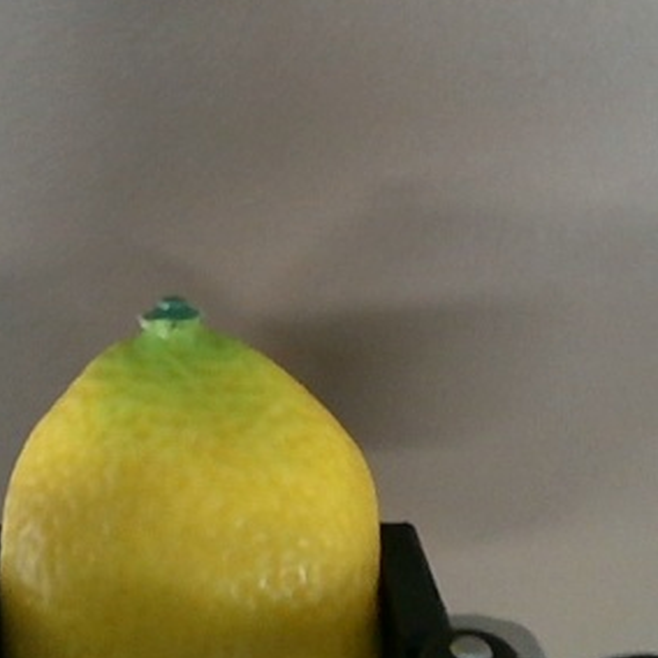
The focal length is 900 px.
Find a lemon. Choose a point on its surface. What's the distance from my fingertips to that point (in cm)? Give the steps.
Where the fingertips would meet: at (199, 557), depth ≈ 16.4 cm
Lemon: at (193, 527), depth ≈ 11.8 cm
Ahead = object depth − fingertip depth = 11.8 − 16.4 = -4.6 cm
Right of the fingertips ≈ 0.2 cm
Down from the fingertips ≈ -2.1 cm
Distance = √(ahead² + right² + down²) = √((-4.6)² + 0.2² + (-2.1)²) = 5.1 cm
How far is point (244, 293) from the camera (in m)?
0.185
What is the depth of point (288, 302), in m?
0.185
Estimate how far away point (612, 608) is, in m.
0.213
